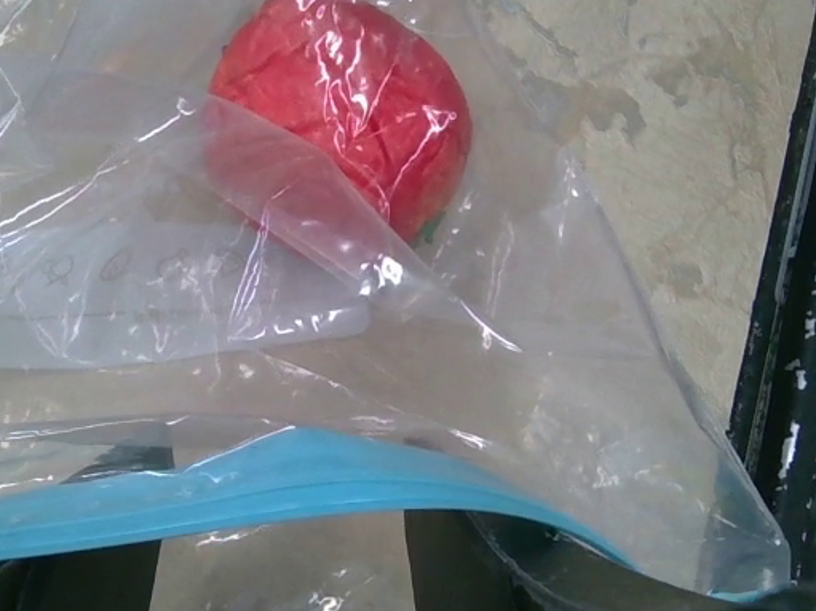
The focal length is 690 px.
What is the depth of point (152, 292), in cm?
19.2
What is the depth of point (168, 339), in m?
0.19
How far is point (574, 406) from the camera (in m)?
0.20
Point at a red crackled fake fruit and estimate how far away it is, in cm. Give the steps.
Pixel: (326, 66)
Endpoints: (253, 17), (461, 174)
Size in pixels = sqrt((461 - 253)^2 + (174 - 17)^2) = 261 px
True size: about 6.4 cm
Distance from the camera = focal length * true size / size in pixels = 690 * 6.4 / 261 = 16.9 cm
